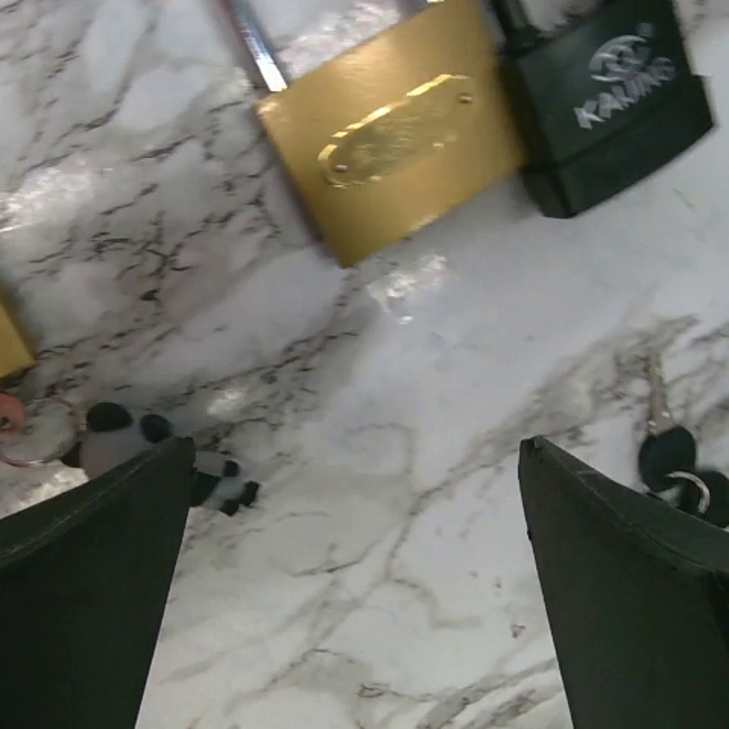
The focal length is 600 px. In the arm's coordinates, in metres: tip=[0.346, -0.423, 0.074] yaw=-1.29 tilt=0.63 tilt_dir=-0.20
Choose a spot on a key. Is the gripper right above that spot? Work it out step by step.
Key: pixel (669, 451)
Going straight down, the gripper lands at: (311, 381)
Gap right in the picture ≈ 0.148 m
Gap up in the picture ≈ -0.046 m
Picture right, in the arm's axes = (cos(yaw), sin(yaw)) = (cos(-1.29), sin(-1.29)) = (0.277, -0.961)
Picture up, in the arm's axes = (-sin(yaw), cos(yaw)) = (0.961, 0.277)
Move = gap right × picture right + gap up × picture up = 0.148 × (0.277, -0.961) + (-0.046) × (0.961, 0.277) = (-0.003, -0.155) m
New position = tip + move = (0.346, -0.423) + (-0.003, -0.155) = (0.343, -0.578) m
Distance to move = √((-0.003)² + (-0.155)²) = 0.155 m
Lined up (within 0.02 m)? 0.155 ≥ 0.02, so no
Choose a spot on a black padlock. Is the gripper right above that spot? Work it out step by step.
Black padlock: pixel (608, 97)
Going straight down, the gripper lands at: (311, 381)
Gap right in the picture ≈ 0.081 m
Gap up in the picture ≈ 0.085 m
Picture right, in the arm's axes = (cos(yaw), sin(yaw)) = (cos(-1.29), sin(-1.29)) = (0.277, -0.961)
Picture up, in the arm's axes = (-sin(yaw), cos(yaw)) = (0.961, 0.277)
Move = gap right × picture right + gap up × picture up = 0.081 × (0.277, -0.961) + 0.085 × (0.961, 0.277) = (0.104, -0.054) m
New position = tip + move = (0.346, -0.423) + (0.104, -0.054) = (0.450, -0.477) m
Distance to move = √(0.104² + (-0.054)²) = 0.117 m
Lined up (within 0.02 m)? 0.117 ≥ 0.02, so no
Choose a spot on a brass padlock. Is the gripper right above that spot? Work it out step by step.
Brass padlock: pixel (395, 132)
Going straight down, the gripper lands at: (311, 381)
Gap right in the picture ≈ 0.022 m
Gap up in the picture ≈ 0.076 m
Picture right, in the arm's axes = (cos(yaw), sin(yaw)) = (cos(-1.29), sin(-1.29)) = (0.277, -0.961)
Picture up, in the arm's axes = (-sin(yaw), cos(yaw)) = (0.961, 0.277)
Move = gap right × picture right + gap up × picture up = 0.022 × (0.277, -0.961) + 0.076 × (0.961, 0.277) = (0.079, 0.000) m
New position = tip + move = (0.346, -0.423) + (0.079, 0.000) = (0.425, -0.423) m
Distance to move = √(0.079² + 0.000²) = 0.079 m
Lined up (within 0.02 m)? 0.079 ≥ 0.02, so no
